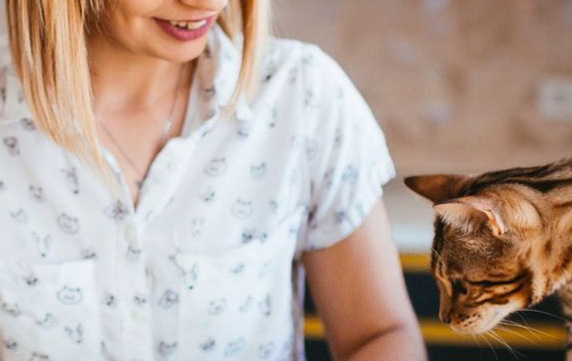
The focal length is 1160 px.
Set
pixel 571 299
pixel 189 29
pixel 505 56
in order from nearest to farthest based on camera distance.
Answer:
1. pixel 571 299
2. pixel 189 29
3. pixel 505 56

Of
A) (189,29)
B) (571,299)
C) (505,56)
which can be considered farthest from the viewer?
(505,56)

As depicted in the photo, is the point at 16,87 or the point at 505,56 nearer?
the point at 16,87

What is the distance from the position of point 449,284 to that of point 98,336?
47cm

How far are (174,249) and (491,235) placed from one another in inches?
18.9

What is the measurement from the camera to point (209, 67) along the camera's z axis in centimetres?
132

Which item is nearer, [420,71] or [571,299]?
[571,299]

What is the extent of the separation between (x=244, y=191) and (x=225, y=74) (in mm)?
133

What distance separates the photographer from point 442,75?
2718 mm

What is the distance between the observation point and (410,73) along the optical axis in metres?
2.72

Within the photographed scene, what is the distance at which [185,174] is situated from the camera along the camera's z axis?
4.25ft

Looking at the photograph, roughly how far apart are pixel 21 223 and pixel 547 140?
1703 mm

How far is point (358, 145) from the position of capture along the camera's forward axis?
4.34ft

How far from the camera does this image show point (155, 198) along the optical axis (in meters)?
1.27

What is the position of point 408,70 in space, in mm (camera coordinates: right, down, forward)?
(282, -254, 2722)

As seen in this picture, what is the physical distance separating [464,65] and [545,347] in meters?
0.77

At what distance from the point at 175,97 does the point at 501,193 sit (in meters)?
0.54

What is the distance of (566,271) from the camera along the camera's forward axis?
0.88 meters

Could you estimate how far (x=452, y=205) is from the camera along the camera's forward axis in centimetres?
88

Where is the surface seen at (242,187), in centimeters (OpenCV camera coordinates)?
(-5, 1, 131)

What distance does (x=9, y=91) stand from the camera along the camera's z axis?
4.19 feet

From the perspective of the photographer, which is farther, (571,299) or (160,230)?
(160,230)

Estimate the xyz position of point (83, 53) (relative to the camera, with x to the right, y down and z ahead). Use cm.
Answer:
(-21, -13, 118)
